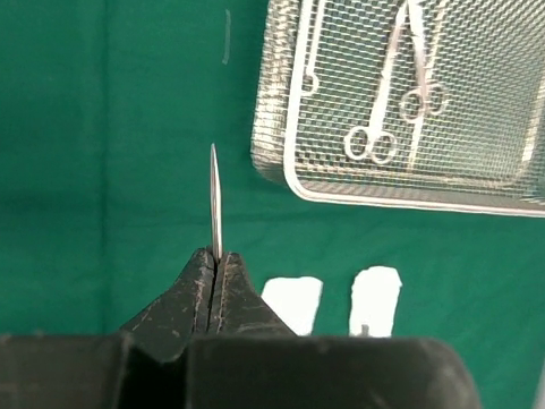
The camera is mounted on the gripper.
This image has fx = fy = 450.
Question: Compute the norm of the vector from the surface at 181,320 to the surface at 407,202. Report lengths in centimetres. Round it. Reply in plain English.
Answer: As the crow flies, the surface at 181,320 to the surface at 407,202 is 28 cm.

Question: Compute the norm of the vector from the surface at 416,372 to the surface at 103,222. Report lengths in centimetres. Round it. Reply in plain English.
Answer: As the crow flies, the surface at 416,372 to the surface at 103,222 is 30 cm.

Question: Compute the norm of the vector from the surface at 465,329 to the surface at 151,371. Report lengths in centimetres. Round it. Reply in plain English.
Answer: As the crow flies, the surface at 465,329 to the surface at 151,371 is 54 cm.

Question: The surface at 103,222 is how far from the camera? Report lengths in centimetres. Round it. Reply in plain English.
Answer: Relative to the camera, the surface at 103,222 sits at a depth of 31 cm.

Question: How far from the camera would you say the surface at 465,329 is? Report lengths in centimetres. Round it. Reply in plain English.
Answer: Along the camera's viewing axis, the surface at 465,329 is 51 cm out.

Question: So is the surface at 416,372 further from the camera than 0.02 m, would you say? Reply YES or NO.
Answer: YES.

